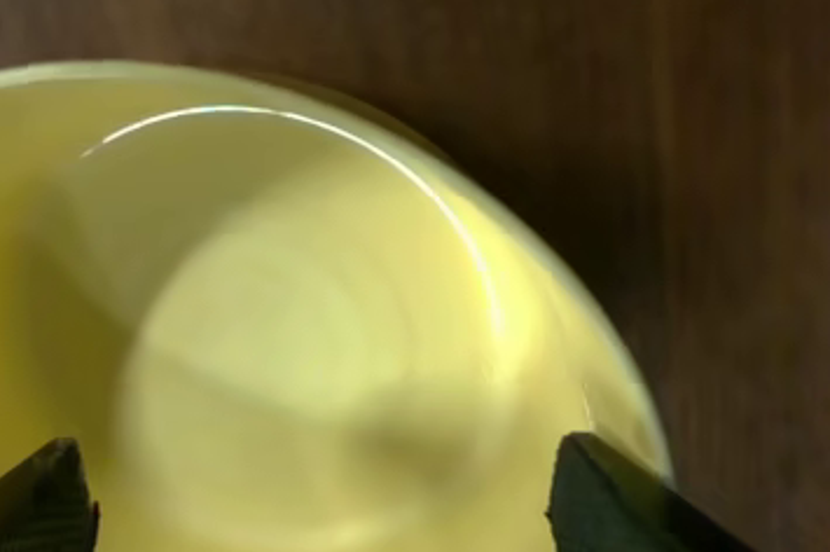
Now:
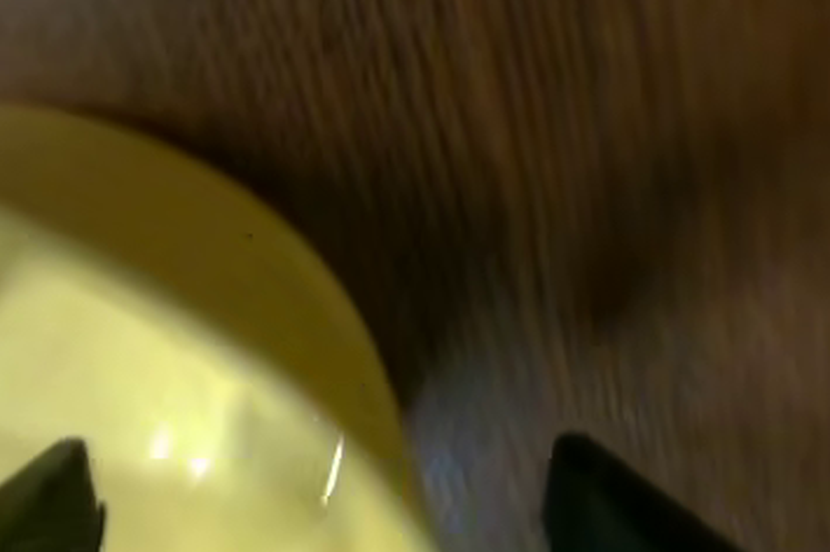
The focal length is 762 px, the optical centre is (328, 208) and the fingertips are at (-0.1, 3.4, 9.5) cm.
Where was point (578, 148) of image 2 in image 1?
[734, 154]
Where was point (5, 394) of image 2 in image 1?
[193, 330]
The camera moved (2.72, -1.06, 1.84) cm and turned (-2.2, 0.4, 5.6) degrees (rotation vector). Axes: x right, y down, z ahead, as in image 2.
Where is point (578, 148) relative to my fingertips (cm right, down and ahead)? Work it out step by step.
In image 1: (734, 154)
Lens distortion: small
Without the rotation = (734, 154) rotated by (2.2, -0.4, -5.6) degrees = (720, 86)
Shift in x = 720 - 578 = 142 px
Pixels from centre = 720 - 328 = 392 px
Depth = (focal length · move right - pixels from centre · move ahead) / shift = (762 · 2.72 - 392 · 1.84) / 142 = (2072.64 - 721.28) / 142 = 1351.36 / 142 = 9.5 cm
Right of the camera = (x - centre x) · depth / focal length = (578 - 328) · 9.5 / 762 = 3.1 cm
Down from the camera = (y - centre y) · depth / focal length = (148 - 208) · 9.5 / 762 = -0.7 cm
Offset = (right, down, depth) - fingertips = (3.1, -0.7, 9.5) - (-0.1, 3.4, 9.5) = (3.2, -4.1, 0.0) cm
Is that point where the fingertips would close? no
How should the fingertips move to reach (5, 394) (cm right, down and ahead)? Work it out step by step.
In image 1: (193, 330)
Lens distortion: small
Without the rotation = (193, 330) rotated by (2.2, -0.4, -5.6) degrees = (199, 313)
Shift in x = 199 - 5 = 194 px
Pixels from centre = 199 - 328 = -129 px
Depth = (focal length · move right - pixels from centre · move ahead) / shift = (762 · 2.72 - (-129) · 1.84) / 194 = (2072.64 - (-237.36)) / 194 = 2310 / 194 = 11.9 cm
Right of the camera = (x - centre x) · depth / focal length = (5 - 328) · 11.9 / 762 = -5.0 cm
Down from the camera = (y - centre y) · depth / focal length = (394 - 208) · 11.9 / 762 = 2.9 cm
Offset = (right, down, depth) - fingertips = (-5.0, 2.9, 11.9) - (-0.1, 3.4, 9.5) = (-4.9, -0.5, 2.4) cm
Is that point where the fingertips would close? no
